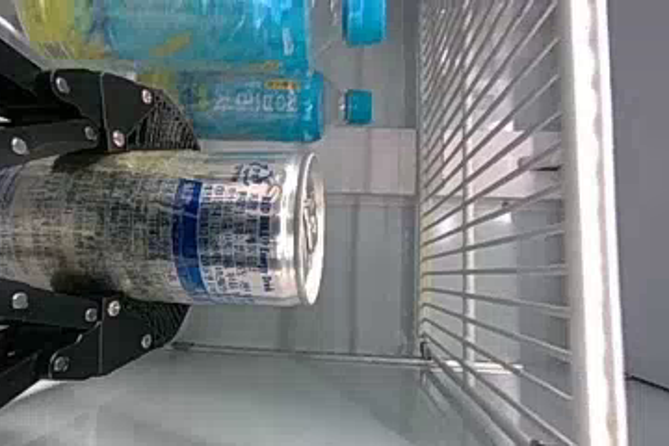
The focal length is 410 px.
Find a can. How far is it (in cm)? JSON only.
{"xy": [184, 227], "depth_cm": 12.3}
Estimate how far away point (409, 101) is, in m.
0.52
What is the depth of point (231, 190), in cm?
12.4
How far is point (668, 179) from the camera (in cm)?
35.8
